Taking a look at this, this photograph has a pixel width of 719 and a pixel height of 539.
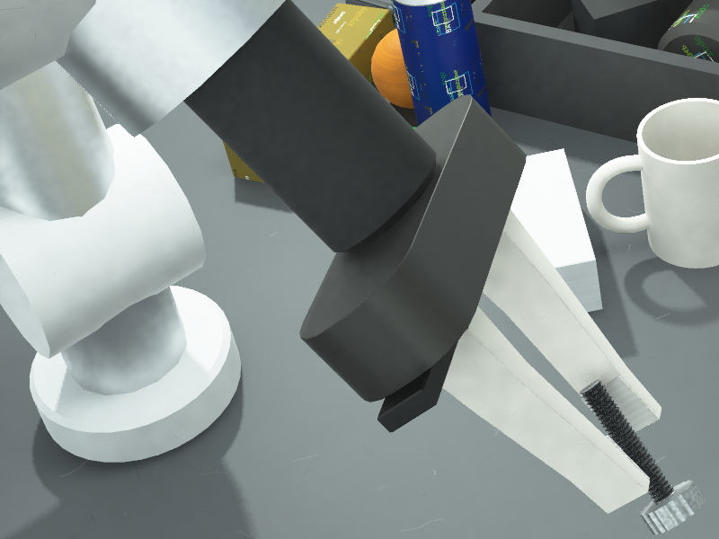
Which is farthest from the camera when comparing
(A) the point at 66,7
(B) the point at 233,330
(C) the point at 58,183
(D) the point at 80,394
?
(B) the point at 233,330

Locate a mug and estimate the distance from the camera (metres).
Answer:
[671, 183], 1.026 metres

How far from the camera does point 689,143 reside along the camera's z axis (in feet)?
3.537

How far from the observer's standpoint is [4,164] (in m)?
0.931

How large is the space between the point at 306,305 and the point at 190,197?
0.535 feet

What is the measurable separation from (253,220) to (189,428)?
0.211 meters

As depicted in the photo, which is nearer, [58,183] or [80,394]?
[58,183]

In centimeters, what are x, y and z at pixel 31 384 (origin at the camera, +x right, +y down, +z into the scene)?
(-20.7, 7.2, 105.9)

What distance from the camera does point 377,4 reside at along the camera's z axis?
1.344 metres

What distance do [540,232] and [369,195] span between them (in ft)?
1.972

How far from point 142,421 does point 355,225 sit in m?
0.569

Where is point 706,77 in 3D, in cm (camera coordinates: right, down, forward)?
(22.6, -12.5, 109.5)

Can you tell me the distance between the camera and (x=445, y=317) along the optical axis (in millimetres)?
441

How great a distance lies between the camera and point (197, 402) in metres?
1.024

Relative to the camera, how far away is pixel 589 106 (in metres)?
1.176

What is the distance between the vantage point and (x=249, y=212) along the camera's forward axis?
1.199 meters

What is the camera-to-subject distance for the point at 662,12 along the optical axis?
47.32 inches
